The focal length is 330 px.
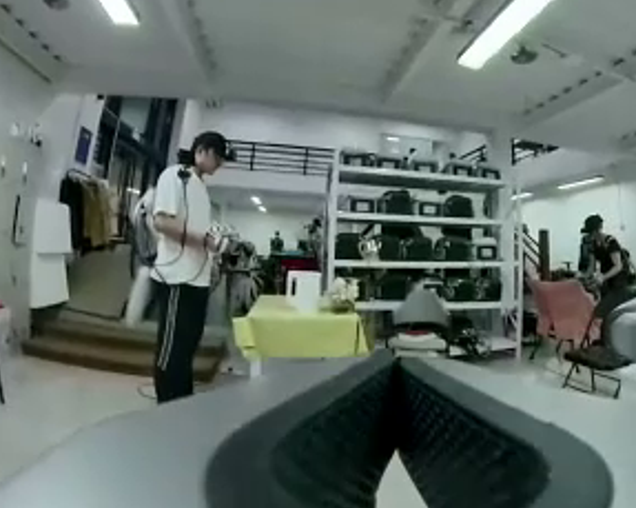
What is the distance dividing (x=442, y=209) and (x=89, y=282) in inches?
160.49

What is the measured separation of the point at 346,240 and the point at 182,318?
1.592 m

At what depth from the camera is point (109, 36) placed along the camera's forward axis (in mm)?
2636

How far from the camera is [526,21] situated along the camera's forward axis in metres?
1.448

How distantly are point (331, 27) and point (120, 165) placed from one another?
16.200 ft

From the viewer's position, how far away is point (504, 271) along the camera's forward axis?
3.286 meters

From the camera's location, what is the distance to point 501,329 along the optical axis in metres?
3.478

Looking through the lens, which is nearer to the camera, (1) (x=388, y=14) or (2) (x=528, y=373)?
(1) (x=388, y=14)

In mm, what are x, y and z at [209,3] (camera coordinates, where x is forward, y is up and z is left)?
(2172, 1901, 946)

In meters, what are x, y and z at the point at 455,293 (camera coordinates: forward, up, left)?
(3.177, -0.435, -1.352)

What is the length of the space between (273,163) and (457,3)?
16.198 ft

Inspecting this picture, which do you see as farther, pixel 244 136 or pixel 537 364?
pixel 244 136

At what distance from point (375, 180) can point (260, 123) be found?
343.4 centimetres

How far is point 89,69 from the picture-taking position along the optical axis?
321.9 cm

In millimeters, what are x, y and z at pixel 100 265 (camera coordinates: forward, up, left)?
(4061, -218, 2747)

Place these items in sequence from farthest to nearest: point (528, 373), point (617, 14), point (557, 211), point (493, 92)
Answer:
point (557, 211)
point (493, 92)
point (528, 373)
point (617, 14)

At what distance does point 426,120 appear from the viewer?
360.7cm

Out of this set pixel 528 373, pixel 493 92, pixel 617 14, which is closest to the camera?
pixel 617 14

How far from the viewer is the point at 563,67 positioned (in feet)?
7.707

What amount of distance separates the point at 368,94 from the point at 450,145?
2.354m

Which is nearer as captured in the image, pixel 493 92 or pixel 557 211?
pixel 493 92

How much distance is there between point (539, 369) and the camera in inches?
109.57

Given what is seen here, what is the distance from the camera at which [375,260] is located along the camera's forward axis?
10.004 ft
